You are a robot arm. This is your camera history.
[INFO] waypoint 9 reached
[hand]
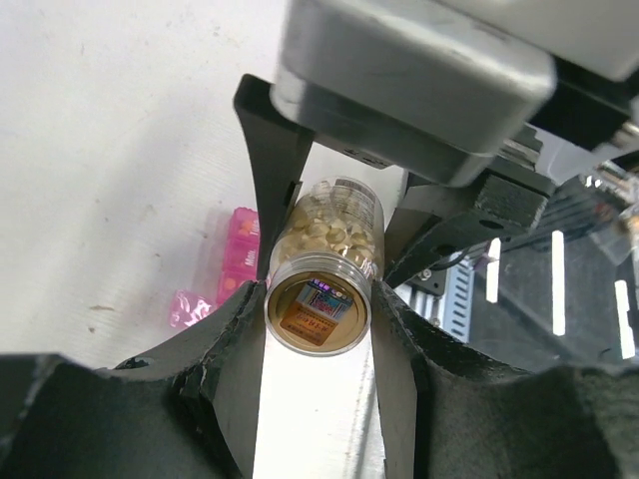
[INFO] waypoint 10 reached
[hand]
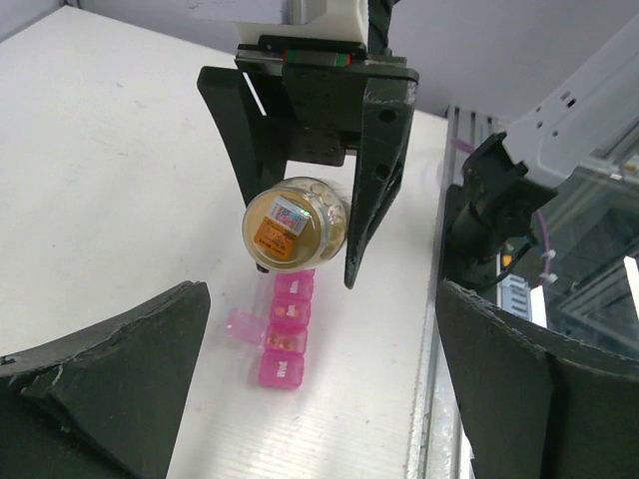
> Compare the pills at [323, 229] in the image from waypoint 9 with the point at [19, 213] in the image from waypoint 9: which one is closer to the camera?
The pills at [323, 229] in the image from waypoint 9 is nearer the lens.
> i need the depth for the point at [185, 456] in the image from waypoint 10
Maybe 31.8 cm.
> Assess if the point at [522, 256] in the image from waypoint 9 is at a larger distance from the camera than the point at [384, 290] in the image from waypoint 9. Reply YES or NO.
YES
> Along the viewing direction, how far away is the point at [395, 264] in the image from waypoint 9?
I'd estimate 17.2 cm.
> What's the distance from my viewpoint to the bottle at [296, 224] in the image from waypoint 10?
17.6 cm.
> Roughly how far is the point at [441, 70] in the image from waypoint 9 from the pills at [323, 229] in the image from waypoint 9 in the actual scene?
Somewhere around 11.1 cm.
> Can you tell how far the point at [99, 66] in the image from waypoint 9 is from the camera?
It's roughly 34.3 cm from the lens.
